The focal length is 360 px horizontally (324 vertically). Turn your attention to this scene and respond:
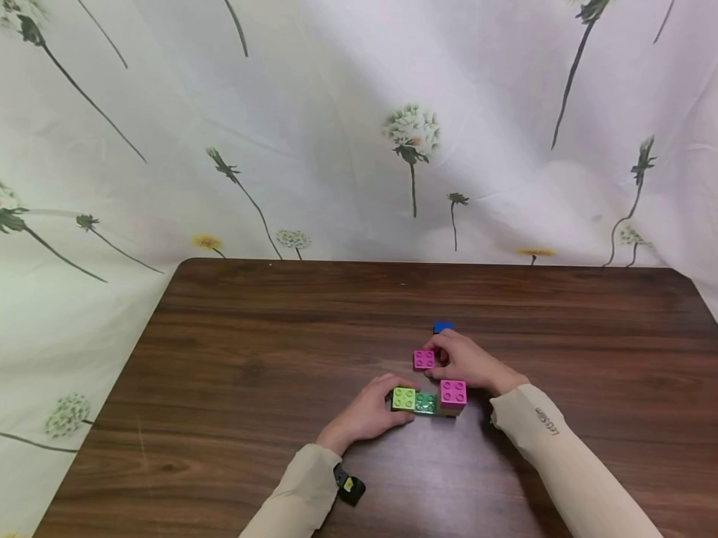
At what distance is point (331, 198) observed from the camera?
0.579 meters

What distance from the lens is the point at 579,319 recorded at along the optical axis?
614 millimetres

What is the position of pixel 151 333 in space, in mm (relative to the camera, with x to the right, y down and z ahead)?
(-381, 132, 656)

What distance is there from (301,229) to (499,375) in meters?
0.415

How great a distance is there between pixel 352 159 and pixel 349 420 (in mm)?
391

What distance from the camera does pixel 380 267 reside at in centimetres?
70.7

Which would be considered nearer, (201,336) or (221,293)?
(201,336)

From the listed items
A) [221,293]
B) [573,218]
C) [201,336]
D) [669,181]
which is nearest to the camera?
[669,181]

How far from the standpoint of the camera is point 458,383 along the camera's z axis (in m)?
0.466

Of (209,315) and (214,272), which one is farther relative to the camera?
(214,272)

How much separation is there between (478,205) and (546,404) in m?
0.293

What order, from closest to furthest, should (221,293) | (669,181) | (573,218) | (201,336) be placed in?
1. (669,181)
2. (573,218)
3. (201,336)
4. (221,293)

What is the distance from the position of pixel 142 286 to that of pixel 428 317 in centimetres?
52.1

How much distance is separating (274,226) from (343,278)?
173 mm

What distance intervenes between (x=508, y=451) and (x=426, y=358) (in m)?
0.176

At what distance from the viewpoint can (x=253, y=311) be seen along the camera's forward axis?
0.674 metres

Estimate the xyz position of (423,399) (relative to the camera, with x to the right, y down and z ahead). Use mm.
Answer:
(95, 214, 529)

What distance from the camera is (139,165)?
52.3cm

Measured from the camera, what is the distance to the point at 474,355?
498 mm

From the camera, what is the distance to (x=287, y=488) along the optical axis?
408 millimetres

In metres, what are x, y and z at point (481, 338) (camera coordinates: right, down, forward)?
(0.206, 0.130, 0.605)

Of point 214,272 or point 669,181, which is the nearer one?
point 669,181

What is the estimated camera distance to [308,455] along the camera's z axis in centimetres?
42.8
